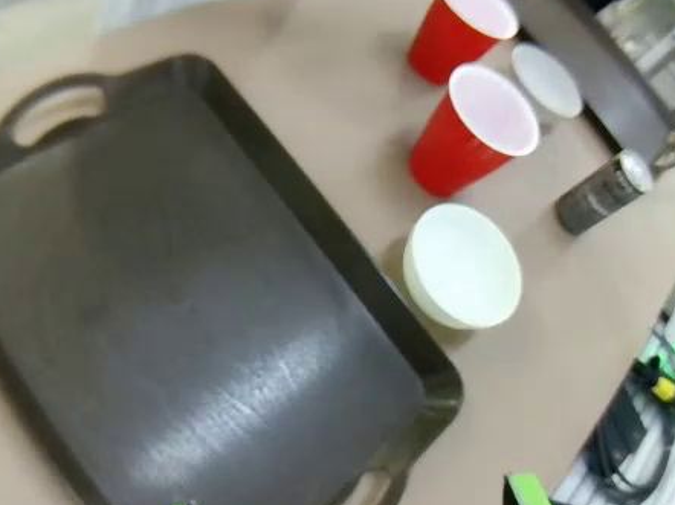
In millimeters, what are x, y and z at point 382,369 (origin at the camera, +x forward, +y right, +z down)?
(441, 37, 95)

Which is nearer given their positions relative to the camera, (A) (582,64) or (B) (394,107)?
(B) (394,107)

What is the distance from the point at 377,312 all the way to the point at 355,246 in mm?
57

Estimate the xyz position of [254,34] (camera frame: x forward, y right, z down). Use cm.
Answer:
(56.7, -8.8, -23.8)

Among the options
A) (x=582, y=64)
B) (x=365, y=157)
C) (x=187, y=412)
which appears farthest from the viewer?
(x=582, y=64)

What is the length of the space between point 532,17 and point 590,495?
74.8cm

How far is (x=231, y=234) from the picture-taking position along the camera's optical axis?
0.44 meters

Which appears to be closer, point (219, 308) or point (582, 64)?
point (219, 308)

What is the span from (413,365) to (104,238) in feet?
0.88

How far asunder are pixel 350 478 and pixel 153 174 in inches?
11.22

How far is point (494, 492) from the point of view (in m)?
0.44

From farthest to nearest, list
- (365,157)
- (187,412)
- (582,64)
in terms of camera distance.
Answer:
1. (582,64)
2. (365,157)
3. (187,412)

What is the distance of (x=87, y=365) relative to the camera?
1.138ft

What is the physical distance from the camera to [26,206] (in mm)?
370

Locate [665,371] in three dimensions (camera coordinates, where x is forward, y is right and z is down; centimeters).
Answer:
(82.9, 56.9, 19.5)

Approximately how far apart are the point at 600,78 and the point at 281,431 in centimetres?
79.5

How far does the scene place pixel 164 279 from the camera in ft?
1.30

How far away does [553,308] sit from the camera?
1.848 feet

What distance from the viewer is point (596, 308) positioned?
590 millimetres

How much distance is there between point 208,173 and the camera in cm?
45.2

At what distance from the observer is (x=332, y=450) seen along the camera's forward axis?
0.40 m

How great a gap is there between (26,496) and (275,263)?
25.8cm

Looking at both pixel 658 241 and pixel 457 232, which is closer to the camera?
pixel 457 232
